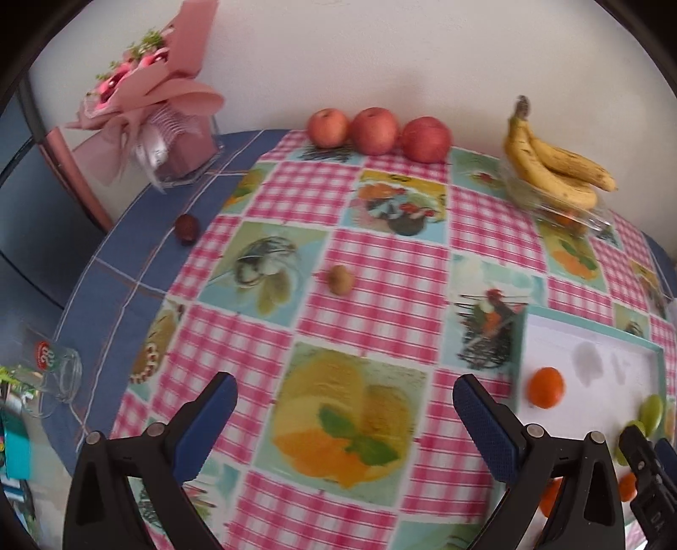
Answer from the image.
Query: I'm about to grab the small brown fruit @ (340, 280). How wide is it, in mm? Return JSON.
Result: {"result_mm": 26}
